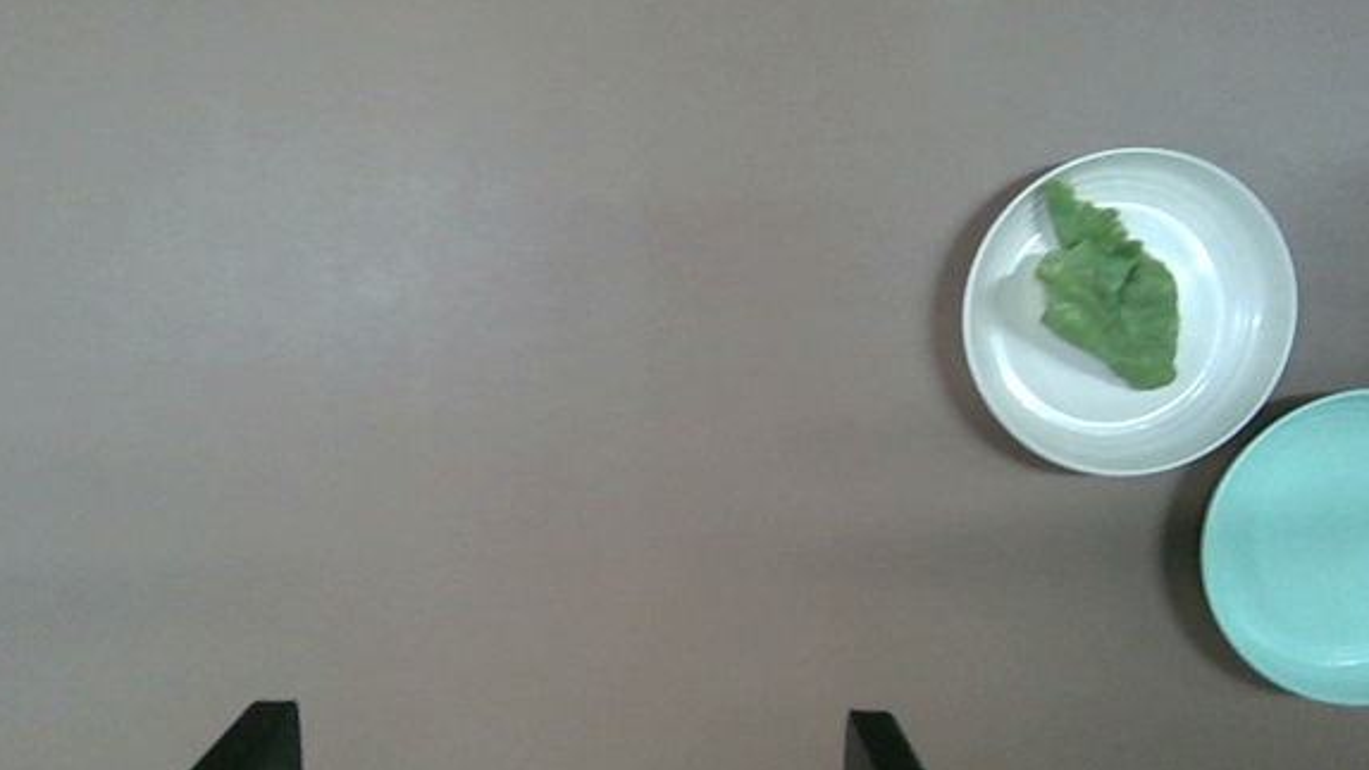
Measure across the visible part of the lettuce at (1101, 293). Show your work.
Real span ≈ 7.4 cm
Edges: (1069, 341), (1138, 241)
Span in the image = √((1138 − 1069)² + (341 − 241)²) = 121 px
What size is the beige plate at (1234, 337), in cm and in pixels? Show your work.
Real span ≈ 19.9 cm
Edges: (962, 312), (1296, 312)
Span in the image = 1296 − 962 = 334 px
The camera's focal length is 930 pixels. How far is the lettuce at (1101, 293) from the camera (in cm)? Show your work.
Depth = focal length × real span ÷ span in the image = 930 × 7.4 ÷ 121 = 56.9 cm
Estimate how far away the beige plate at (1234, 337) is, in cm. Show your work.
Depth = focal length × real span ÷ span in the image = 930 × 19.9 ÷ 334 = 55.4 cm
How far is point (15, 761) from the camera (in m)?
0.638
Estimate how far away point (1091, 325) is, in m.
0.552
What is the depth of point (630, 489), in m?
0.603
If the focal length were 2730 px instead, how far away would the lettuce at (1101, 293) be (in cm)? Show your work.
Depth = focal length × real span ÷ span in the image = 2730 × 7.4 ÷ 121 = 167.0 cm
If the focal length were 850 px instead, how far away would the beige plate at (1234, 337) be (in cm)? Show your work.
Depth = focal length × real span ÷ span in the image = 850 × 19.9 ÷ 334 = 50.6 cm
